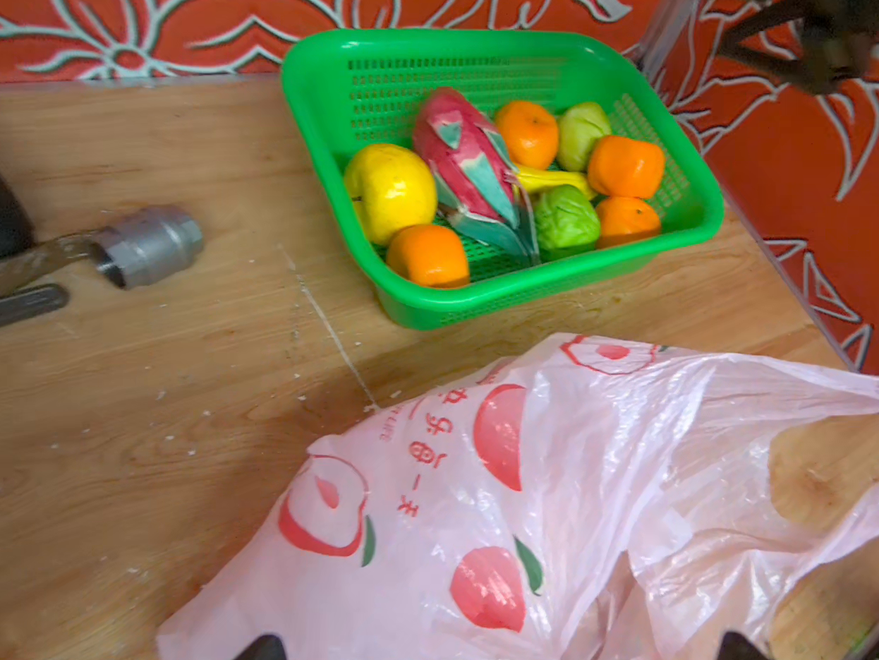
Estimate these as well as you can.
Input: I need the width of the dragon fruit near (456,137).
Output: 2.9in
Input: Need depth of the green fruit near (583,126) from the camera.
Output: 20.1in
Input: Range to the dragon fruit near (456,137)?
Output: 16.0in
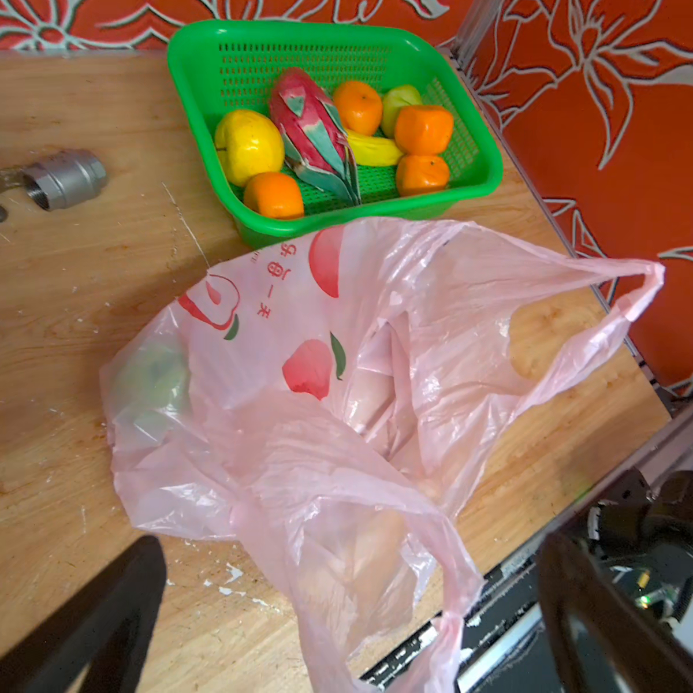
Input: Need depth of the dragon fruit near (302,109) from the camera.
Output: 17.5in
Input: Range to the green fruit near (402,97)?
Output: 21.3in
